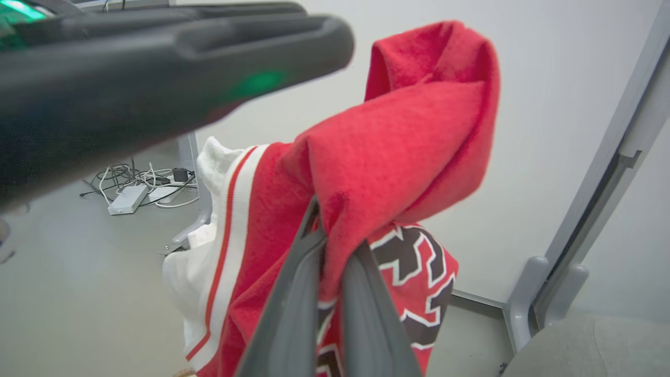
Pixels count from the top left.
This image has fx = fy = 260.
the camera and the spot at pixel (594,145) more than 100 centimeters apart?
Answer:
No.
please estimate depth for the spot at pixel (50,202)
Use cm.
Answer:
~106.7 centimeters.
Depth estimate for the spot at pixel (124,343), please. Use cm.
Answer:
~56.8 centimeters.
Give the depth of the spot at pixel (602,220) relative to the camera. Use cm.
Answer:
~49.0 centimeters.
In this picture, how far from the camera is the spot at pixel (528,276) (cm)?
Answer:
~58.6 centimeters.
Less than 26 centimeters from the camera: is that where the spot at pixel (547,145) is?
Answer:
No.
